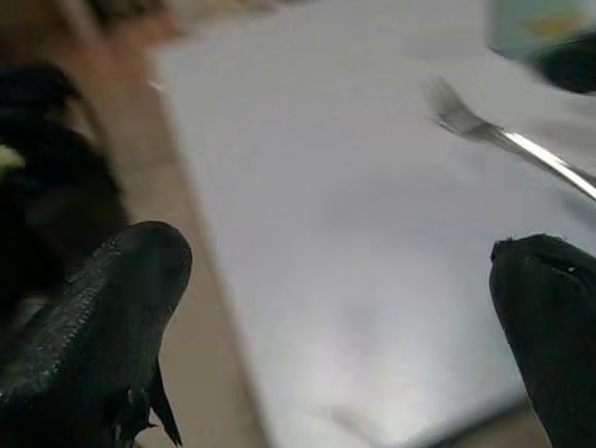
### What's the range from the camera to the spot at pixel 379,112? Round it.
40 centimeters

### The spot at pixel 397,398 is how far from the spot at pixel 408,200? Round it.
14 centimeters

### closer to camera: the spot at pixel 423,107 or the spot at pixel 397,398?
the spot at pixel 397,398

### Guess how far the spot at pixel 475,393 is from the lens. Round it.
21 centimeters

